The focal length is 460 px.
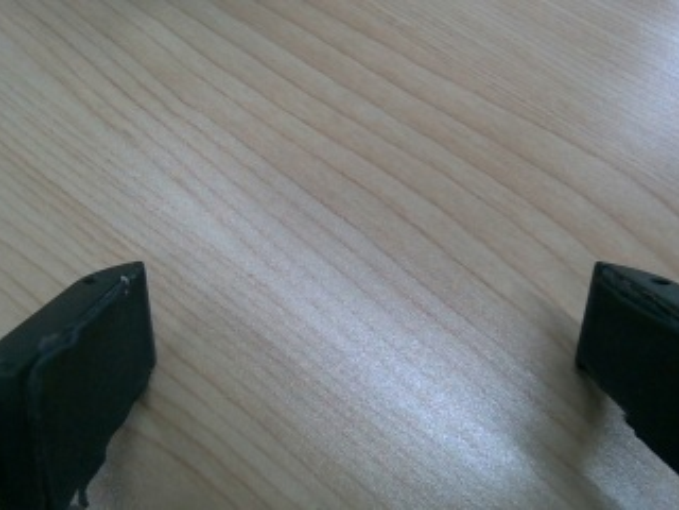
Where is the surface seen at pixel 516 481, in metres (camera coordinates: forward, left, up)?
(0.089, -0.034, -0.043)

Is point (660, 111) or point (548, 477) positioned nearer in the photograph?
point (548, 477)

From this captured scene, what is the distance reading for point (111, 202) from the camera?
0.378ft

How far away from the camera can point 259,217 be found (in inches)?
4.50

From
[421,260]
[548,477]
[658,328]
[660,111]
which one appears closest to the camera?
[658,328]

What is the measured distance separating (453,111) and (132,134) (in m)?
0.090

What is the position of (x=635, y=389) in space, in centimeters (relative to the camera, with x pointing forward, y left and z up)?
(7.4, -4.7, -2.1)

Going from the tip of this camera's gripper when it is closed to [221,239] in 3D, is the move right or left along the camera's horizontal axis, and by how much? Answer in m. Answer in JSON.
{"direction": "left", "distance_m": 0.034}

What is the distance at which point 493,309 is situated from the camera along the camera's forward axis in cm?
10.5

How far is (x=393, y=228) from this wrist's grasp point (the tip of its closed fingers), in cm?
1.5

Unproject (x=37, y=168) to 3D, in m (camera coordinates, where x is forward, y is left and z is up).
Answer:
(0.120, 0.081, 0.023)

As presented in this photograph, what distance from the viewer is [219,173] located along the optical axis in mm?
120

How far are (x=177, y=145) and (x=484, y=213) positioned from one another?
0.083 metres

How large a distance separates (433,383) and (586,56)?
0.114m

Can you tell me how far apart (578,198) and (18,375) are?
122 millimetres

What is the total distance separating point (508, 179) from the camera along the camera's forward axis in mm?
121

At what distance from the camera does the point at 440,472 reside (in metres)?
0.090

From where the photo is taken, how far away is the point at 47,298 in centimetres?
10.3

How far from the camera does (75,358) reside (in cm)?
6.0

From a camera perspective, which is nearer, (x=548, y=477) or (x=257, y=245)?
(x=548, y=477)

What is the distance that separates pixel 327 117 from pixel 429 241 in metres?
0.046

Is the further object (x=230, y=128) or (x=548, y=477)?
(x=230, y=128)

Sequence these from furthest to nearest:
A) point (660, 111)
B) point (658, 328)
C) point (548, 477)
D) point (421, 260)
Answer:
1. point (660, 111)
2. point (421, 260)
3. point (548, 477)
4. point (658, 328)

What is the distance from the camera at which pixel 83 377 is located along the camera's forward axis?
0.202 feet

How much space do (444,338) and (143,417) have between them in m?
0.065

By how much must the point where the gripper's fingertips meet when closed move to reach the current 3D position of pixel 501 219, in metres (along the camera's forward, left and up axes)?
(0.003, -0.035, 0.015)

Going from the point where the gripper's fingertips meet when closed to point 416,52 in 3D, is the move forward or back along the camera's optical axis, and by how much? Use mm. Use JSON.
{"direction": "forward", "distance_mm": 30}
